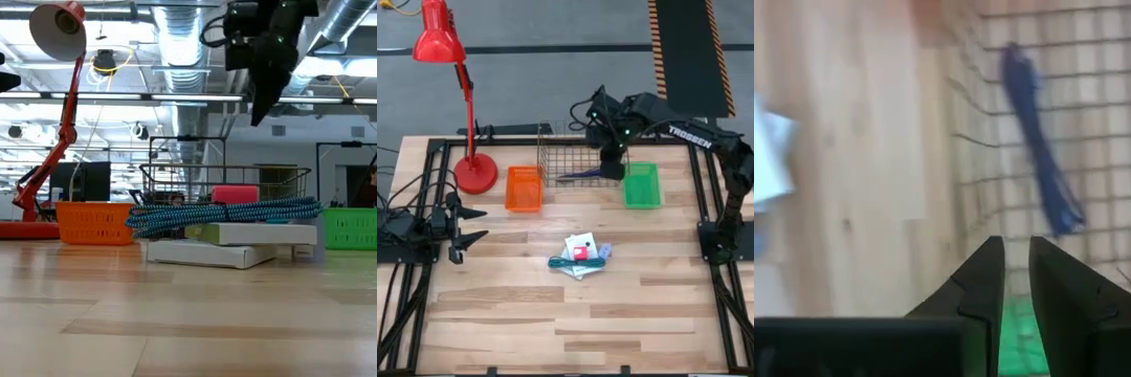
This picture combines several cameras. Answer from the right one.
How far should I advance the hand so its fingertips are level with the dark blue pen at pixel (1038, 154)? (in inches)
About 8.0 inches, forward only.

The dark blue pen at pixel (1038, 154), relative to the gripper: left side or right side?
I'd say right.

